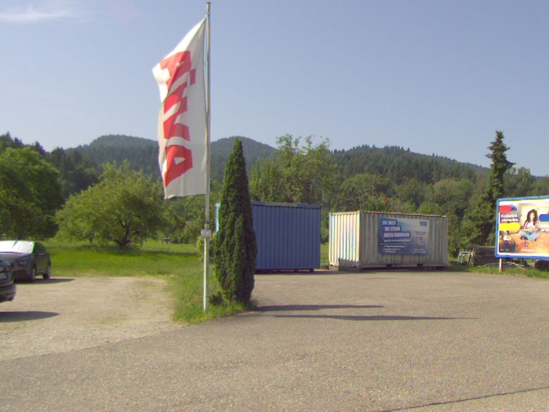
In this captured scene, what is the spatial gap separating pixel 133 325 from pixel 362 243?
17524mm

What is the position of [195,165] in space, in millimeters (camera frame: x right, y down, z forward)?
(-1562, -767, 11790)

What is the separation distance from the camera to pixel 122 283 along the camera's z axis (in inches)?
809

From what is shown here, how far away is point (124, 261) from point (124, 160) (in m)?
9.10

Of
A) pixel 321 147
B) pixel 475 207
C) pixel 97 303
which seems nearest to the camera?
pixel 97 303

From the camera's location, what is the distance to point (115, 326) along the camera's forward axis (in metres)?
10.2

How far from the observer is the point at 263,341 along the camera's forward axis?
8.65 metres

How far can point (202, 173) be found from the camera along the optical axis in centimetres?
1174

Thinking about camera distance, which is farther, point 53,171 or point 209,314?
point 53,171

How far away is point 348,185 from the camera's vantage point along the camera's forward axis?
43.6 metres

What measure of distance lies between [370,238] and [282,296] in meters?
13.5

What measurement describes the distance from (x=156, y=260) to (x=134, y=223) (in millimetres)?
5038

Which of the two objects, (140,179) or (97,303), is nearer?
(97,303)

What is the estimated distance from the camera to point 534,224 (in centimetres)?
2565

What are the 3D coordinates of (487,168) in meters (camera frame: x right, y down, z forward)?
(13.96, -2.39, 36.23)

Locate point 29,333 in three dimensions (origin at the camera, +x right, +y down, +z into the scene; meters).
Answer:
(-3.87, 1.97, 9.42)

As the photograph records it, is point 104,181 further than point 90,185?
Yes

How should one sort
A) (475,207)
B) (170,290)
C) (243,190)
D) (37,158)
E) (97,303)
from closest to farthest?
(243,190)
(97,303)
(170,290)
(475,207)
(37,158)

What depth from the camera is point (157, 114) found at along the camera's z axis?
11.6 meters

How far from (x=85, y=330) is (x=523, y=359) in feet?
22.9

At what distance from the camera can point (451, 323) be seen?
10.6m

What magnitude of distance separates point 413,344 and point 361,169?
122ft

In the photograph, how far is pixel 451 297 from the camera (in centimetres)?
1383
